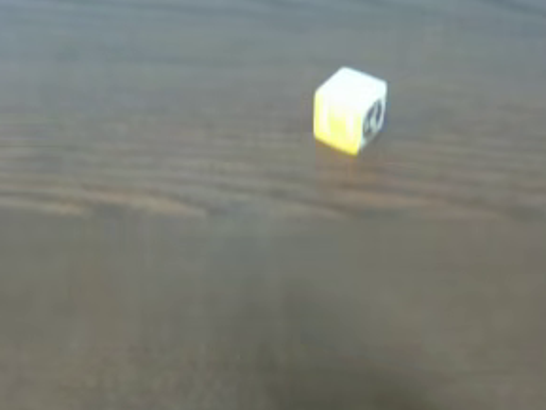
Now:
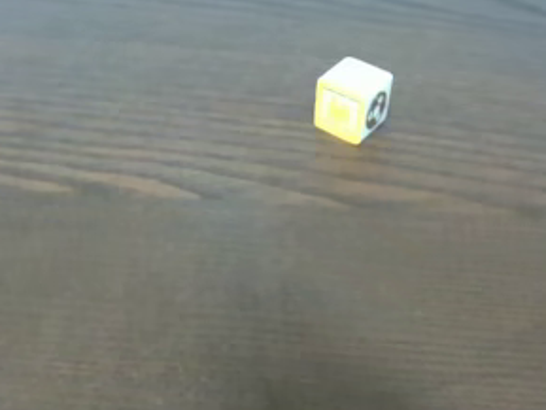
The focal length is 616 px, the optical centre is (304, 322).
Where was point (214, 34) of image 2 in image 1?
[216, 51]
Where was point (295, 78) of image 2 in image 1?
[294, 90]
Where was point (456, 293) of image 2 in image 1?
[452, 296]
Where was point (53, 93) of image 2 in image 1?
[66, 117]
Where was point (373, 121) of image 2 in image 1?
[369, 131]
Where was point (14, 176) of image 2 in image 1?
[34, 200]
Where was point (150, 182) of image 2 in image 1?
[161, 200]
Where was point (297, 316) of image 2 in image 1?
[303, 323]
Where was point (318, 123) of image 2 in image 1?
[317, 135]
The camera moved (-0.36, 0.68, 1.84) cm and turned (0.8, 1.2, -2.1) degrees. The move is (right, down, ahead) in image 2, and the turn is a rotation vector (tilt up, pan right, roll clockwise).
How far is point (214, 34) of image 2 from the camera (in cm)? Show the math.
In image 1: (216, 51)
Lens distortion: small
Without the rotation = (216, 51) rotated by (-0.8, -1.2, 2.1) degrees = (213, 57)
Shift in y = 57 - 34 = 23 px
Pixels from centre = 57 - 322 = -265 px
Depth = (focal length · move down - pixels from centre · move ahead) / shift = (616 · 0.68 - (-265) · 1.84) / 23 = (418.88 - (-487.6)) / 23 = 906.48 / 23 = 39.4 cm
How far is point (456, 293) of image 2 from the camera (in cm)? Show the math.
In image 1: (452, 296)
Lens distortion: small
Without the rotation = (452, 296) rotated by (-0.8, -1.2, 2.1) degrees = (439, 310)
Shift in x = 439 - 456 = -17 px
Pixels from centre = 439 - 304 = 135 px
Depth = (focal length · move right - pixels from centre · move ahead) / shift = (616 · (-0.36) - 135 · 1.84) / (-17) = (-221.76 - 248.4) / (-17) = -470.16 / (-17) = 27.7 cm
